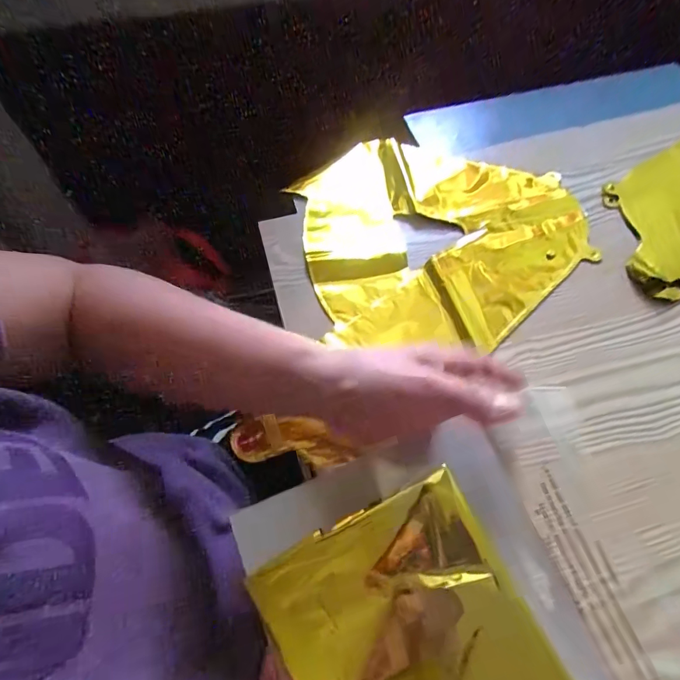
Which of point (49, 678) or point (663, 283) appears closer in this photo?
point (49, 678)

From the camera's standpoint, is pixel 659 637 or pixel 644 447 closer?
pixel 659 637

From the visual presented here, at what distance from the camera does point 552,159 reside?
497 millimetres

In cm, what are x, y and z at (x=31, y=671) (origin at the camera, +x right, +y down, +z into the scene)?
(-12.1, 13.0, 16.7)

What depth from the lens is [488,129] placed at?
24.93 inches

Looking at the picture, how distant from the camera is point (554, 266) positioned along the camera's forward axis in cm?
40.9

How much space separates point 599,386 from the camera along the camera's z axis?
0.353 metres

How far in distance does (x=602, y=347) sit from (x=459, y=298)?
0.418 ft

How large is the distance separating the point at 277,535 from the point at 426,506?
94 millimetres

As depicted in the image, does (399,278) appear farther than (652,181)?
No

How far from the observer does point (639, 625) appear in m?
0.273

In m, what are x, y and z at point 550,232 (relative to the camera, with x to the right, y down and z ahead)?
(0.212, -0.108, 0.429)

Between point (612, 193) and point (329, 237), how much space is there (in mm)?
304

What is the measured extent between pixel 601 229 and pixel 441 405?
31.7 cm

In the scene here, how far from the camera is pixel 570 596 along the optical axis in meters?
0.271

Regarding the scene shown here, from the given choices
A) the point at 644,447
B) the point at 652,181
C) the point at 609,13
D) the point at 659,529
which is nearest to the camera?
the point at 659,529

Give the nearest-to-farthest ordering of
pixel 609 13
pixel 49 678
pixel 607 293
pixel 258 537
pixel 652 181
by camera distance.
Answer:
1. pixel 49 678
2. pixel 258 537
3. pixel 607 293
4. pixel 652 181
5. pixel 609 13

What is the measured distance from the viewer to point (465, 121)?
607mm

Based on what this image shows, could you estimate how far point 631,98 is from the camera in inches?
25.11

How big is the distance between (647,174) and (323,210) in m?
0.342

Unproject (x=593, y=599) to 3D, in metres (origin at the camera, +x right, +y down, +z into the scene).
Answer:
(0.164, 0.167, 0.276)

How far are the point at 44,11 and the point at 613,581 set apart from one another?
0.419 m

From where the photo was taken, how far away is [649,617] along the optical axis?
0.274 metres
